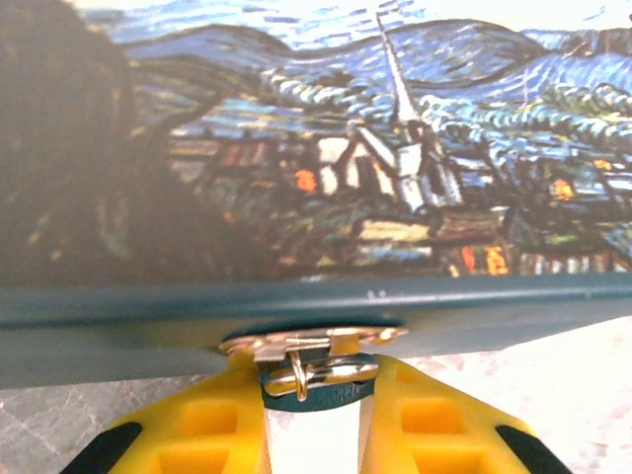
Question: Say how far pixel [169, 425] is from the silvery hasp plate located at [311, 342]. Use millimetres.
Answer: 27

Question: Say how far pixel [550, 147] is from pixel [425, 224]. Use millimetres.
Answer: 31

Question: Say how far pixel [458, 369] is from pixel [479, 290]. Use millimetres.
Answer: 114

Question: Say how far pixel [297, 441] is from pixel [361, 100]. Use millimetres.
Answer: 119

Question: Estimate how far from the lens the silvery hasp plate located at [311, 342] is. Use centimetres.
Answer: 6.6

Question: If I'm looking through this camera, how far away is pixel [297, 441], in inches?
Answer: 5.4

